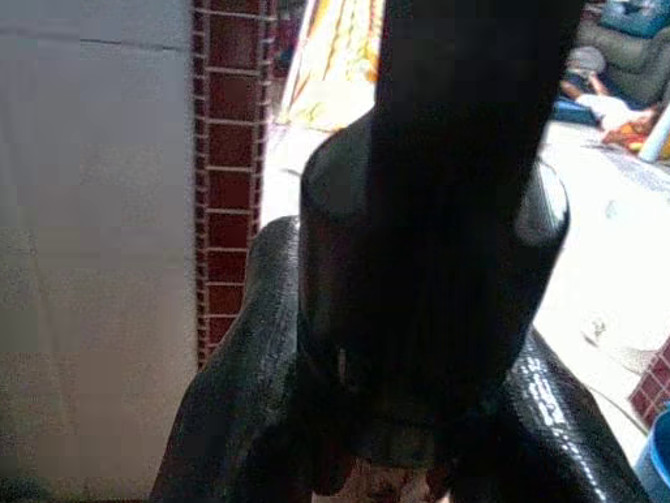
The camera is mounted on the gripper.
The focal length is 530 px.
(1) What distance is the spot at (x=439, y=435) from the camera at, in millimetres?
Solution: Approximately 64 millimetres.
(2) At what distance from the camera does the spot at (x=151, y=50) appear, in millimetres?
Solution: Approximately 475 millimetres.
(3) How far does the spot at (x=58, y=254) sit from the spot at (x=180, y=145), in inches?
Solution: Approximately 8 inches.
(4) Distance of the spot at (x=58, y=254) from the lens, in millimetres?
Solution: Approximately 594 millimetres.
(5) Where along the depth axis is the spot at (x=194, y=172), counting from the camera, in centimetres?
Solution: Approximately 55 centimetres.
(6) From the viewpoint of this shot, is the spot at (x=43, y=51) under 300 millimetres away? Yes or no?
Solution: No.
